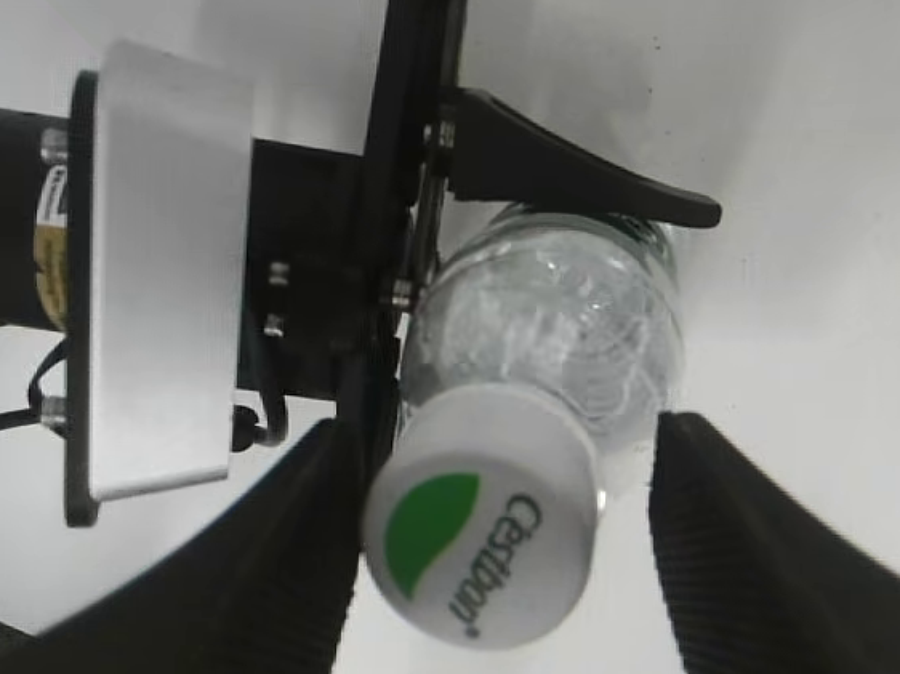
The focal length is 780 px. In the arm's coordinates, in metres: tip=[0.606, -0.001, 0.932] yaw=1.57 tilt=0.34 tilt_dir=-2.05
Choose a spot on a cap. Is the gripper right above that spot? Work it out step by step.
Cap: pixel (481, 538)
Going straight down, the gripper lands at: (507, 474)
Error right in the picture ~ 0.006 m (measured in the arm's xy plane; from this camera angle, the point appears left of the landing spot)
Error up in the picture ~ 0.008 m (measured in the arm's xy plane; from this camera angle, the point appears below the landing spot)
Picture right, in the arm's axes = (cos(yaw), sin(yaw)) = (cos(1.57), sin(1.57)) = (0.001, 1.000)
Picture up, in the arm's axes = (-sin(yaw), cos(yaw)) = (-1.000, 0.001)
Move = error right * picture right + error up * picture up = 0.006 * (0.001, 1.000) + 0.008 * (-1.000, 0.001) = (-0.008, 0.006) m
Goal = tip + move = (0.606, -0.001) + (-0.008, 0.006) = (0.598, 0.005) m
Distance to move = sqrt((-0.008)**2 + 0.006**2) = 0.010 m
Lined up (within 0.02 m)? 0.010 < 0.02, so yes
